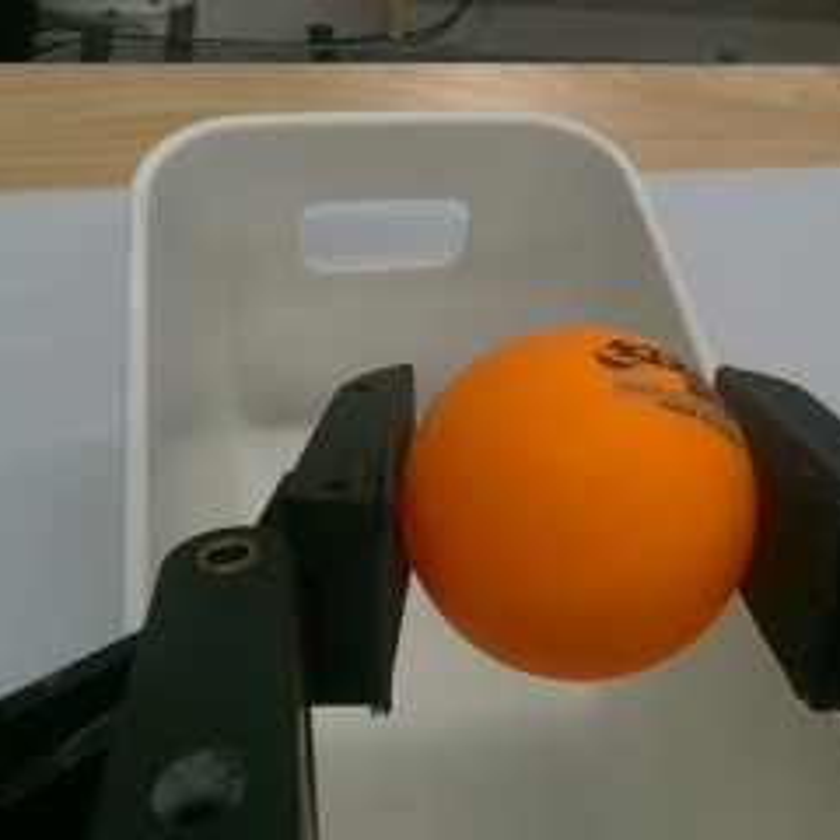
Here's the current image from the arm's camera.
Quick check: width of the glossy orange ball, in centimetres? No need to be exact.

4

Find the distance between the glossy orange ball @ (579, 495) and the white plastic bin @ (204, 330). Report lengths in centimetres. No need to be exact.

13

Which of these two is further from the camera: the glossy orange ball, the white plastic bin?

white plastic bin

